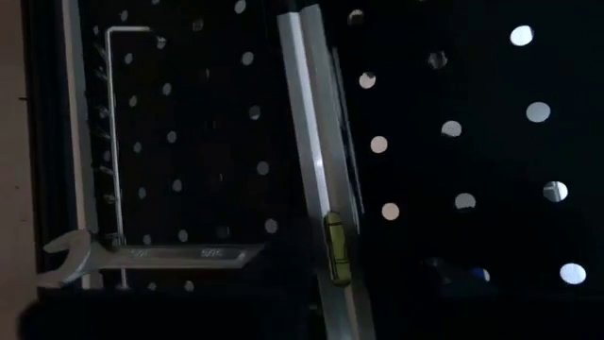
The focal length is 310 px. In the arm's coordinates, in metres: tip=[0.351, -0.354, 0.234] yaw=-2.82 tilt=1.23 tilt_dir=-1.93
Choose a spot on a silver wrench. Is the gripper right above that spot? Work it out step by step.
Silver wrench: at (91, 258)
Spot straight below the gripper: (34, 268)
Error right in the image ≈ -0.018 m, ignoring height (the point only appears right of the landing spot because of the viewpoint)
Error up in the image ≈ -0.004 m
Image right, in the arm's axes = (cos(yaw), sin(yaw)) = (cos(-2.82), sin(-2.82)) = (-0.949, -0.316)
Image up, in the arm's axes = (-sin(yaw), cos(yaw)) = (0.316, -0.949)
Move = error right × image right + error up × image up = -0.018 × (-0.949, -0.316) + (-0.004) × (0.316, -0.949) = (0.016, 0.009) m
New position = tip + move = (0.351, -0.354) + (0.016, 0.009) = (0.367, -0.345) m
Distance to move = √(0.016² + 0.009²) = 0.018 m
Lined up (within 0.02 m)? 0.018 < 0.02, so yes
